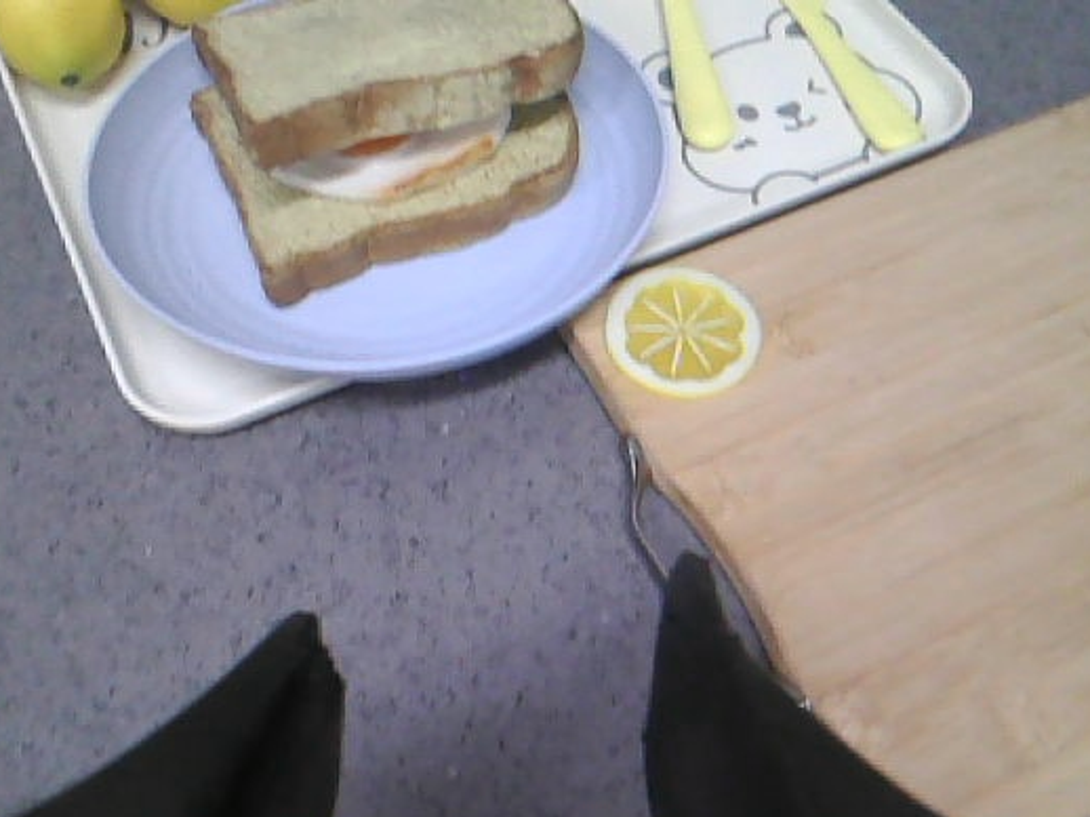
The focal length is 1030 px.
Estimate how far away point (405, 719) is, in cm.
33.1
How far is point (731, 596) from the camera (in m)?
0.350
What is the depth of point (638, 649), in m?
0.342
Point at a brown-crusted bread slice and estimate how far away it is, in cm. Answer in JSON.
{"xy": [312, 241], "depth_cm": 38.2}
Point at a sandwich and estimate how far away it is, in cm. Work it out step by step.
Location: (377, 131)
Edge pixels: (218, 171), (581, 48)
Size in the image = sqrt((581 - 218)**2 + (171 - 48)**2) = 383 px
True size ~ 14.9 cm
Distance = focal length * true size / size in the image = 1030 * 14.9 / 383 = 40.1 cm
